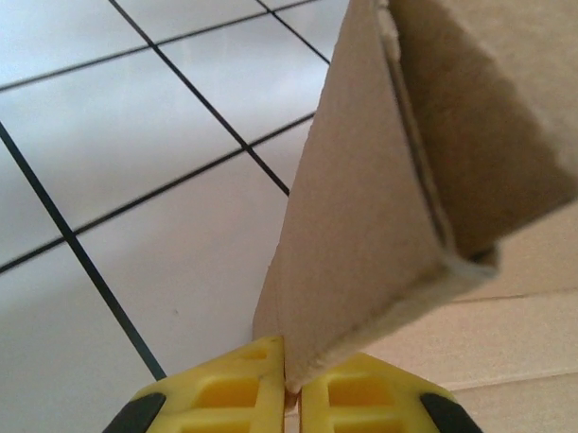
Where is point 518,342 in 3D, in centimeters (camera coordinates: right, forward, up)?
(10.6, 17.1, -5.8)

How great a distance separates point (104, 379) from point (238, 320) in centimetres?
5.5

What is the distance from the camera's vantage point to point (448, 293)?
0.132 feet

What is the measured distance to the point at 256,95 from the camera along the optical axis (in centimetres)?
23.5

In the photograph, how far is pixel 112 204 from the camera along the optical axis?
0.176 m

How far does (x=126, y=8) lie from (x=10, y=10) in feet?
0.221

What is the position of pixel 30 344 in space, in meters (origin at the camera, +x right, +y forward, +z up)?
(-0.098, 0.140, -0.049)

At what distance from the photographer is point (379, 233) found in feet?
0.165

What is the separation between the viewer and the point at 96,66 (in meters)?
0.220

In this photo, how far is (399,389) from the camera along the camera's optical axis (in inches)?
2.59

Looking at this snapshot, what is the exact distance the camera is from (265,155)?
0.211 metres

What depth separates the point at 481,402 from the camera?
0.511 feet

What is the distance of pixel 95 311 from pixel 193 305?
0.039 meters

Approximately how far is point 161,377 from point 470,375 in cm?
12.8

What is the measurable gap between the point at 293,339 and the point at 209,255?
10.0 cm

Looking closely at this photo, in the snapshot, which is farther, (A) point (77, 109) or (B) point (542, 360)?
(A) point (77, 109)

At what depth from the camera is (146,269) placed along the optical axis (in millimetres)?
164

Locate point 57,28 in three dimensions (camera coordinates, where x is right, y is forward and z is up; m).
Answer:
(-0.144, 0.230, 0.117)

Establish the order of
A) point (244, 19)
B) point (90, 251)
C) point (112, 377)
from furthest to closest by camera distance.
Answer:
point (244, 19) → point (90, 251) → point (112, 377)

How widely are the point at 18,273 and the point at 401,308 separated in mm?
165

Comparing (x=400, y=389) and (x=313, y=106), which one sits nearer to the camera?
(x=400, y=389)

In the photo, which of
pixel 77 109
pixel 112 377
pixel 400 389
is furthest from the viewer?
pixel 77 109

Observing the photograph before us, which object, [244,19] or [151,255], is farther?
[244,19]
